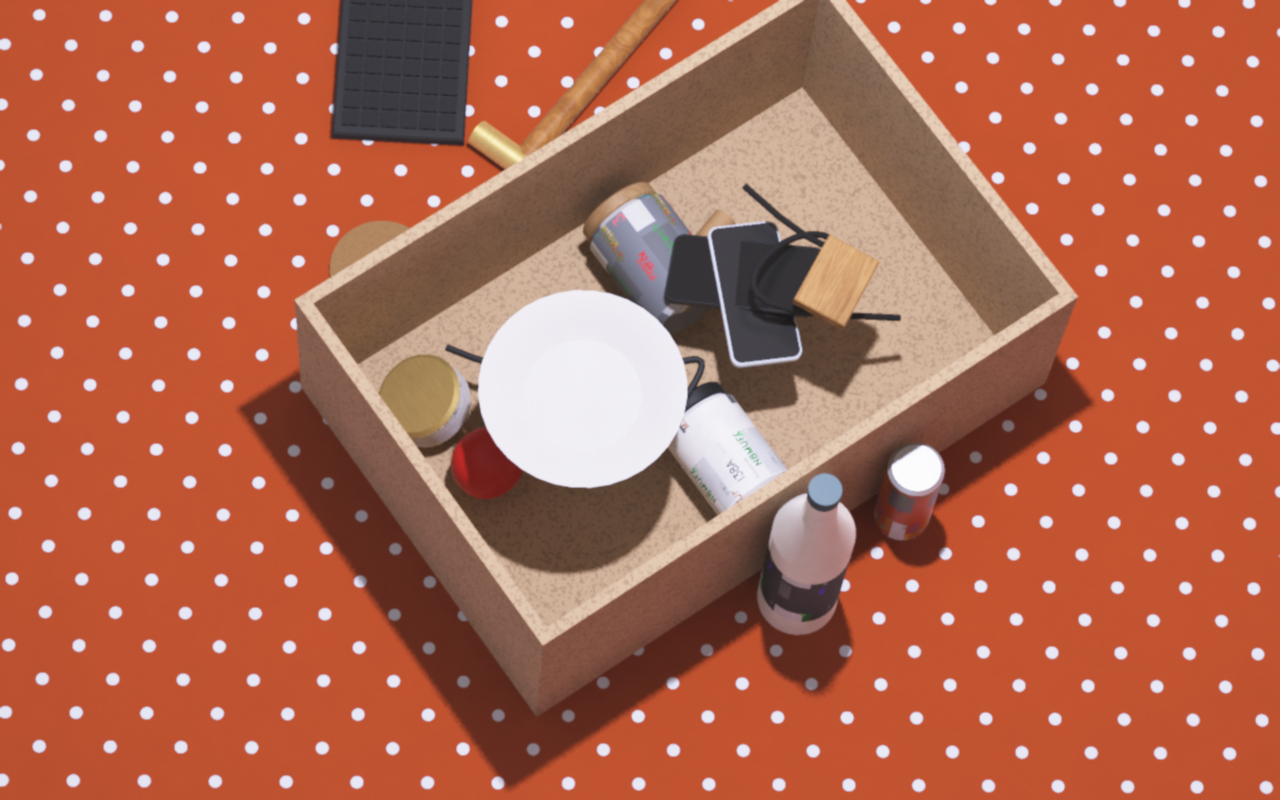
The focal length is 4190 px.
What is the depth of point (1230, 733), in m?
3.956
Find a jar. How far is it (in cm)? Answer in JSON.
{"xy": [722, 448], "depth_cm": 394.8}
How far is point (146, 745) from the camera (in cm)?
390.1
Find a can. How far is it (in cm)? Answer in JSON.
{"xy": [909, 491], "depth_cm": 388.7}
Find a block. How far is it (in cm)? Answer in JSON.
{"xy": [836, 282], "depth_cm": 392.3}
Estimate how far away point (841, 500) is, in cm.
396.1
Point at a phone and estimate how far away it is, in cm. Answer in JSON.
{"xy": [772, 277], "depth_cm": 397.6}
